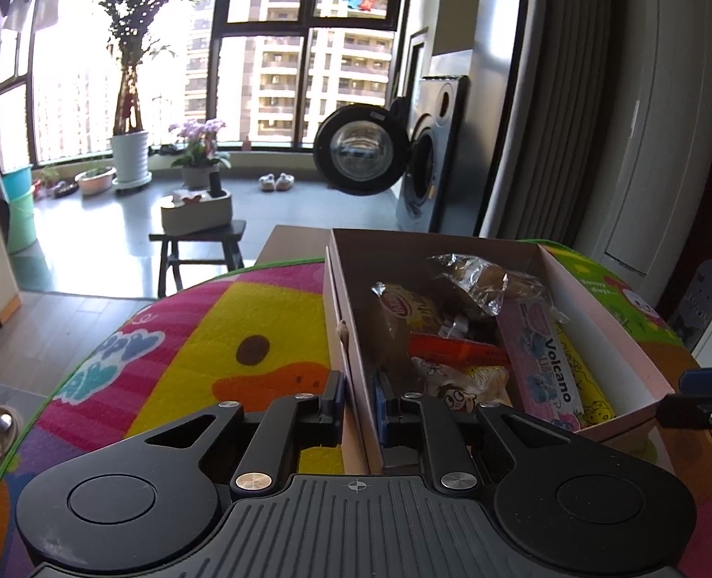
camera depth of the colourful play mat at pixel <206, 343>	231 mm
the open cardboard box at pixel <601, 315> depth estimate	209 mm
distance from the open cardboard box at pixel <601, 315> to the open door at pixel <363, 149>	1729 mm
